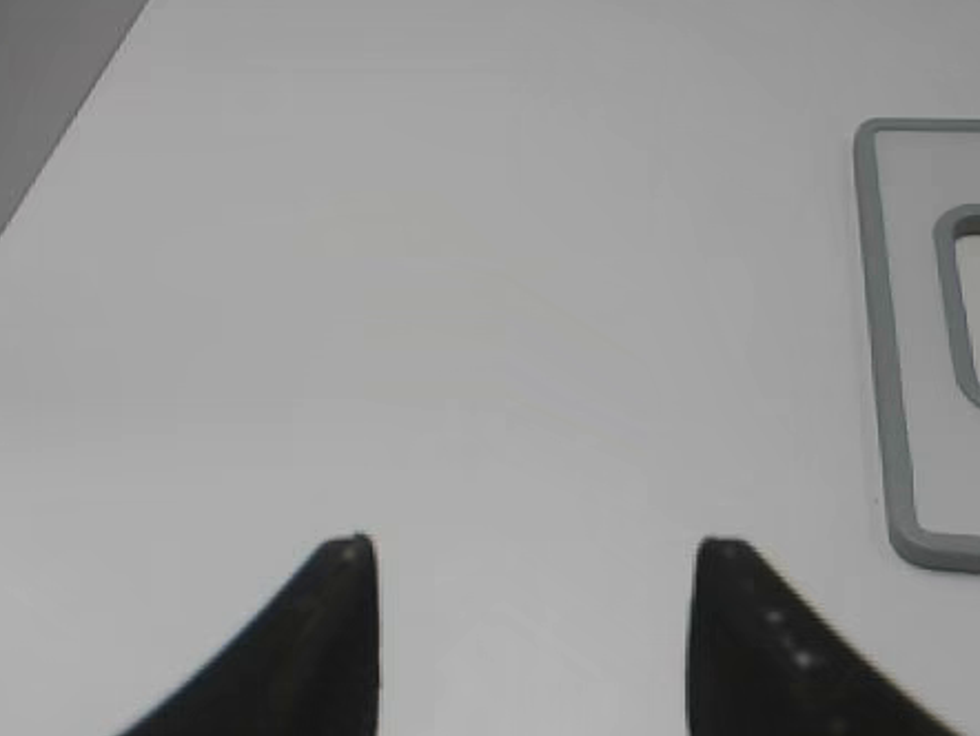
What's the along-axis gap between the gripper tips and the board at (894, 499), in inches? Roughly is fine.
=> about 9 inches
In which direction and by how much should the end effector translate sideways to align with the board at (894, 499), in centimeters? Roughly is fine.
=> right by 13 centimeters
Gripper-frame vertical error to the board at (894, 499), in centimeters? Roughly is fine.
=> down by 11 centimeters
